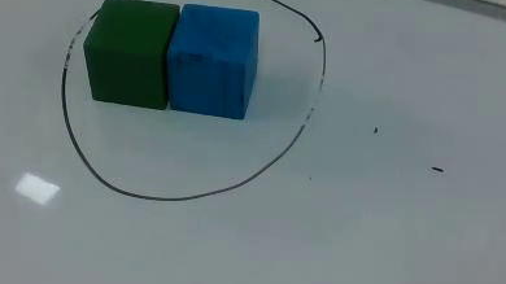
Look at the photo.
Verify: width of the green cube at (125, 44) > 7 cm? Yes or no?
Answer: no
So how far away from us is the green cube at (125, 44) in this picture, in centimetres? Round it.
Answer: approximately 48 cm
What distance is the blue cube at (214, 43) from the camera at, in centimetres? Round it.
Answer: approximately 47 cm
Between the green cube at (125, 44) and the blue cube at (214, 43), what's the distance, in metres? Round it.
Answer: approximately 0.05 m
